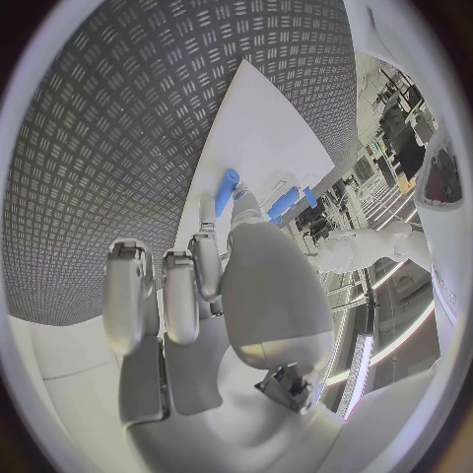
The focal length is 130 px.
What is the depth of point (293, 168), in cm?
17.9
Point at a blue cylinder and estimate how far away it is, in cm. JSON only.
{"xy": [291, 196], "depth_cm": 19.4}
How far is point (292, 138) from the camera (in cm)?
12.2
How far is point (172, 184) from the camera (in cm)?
10.5
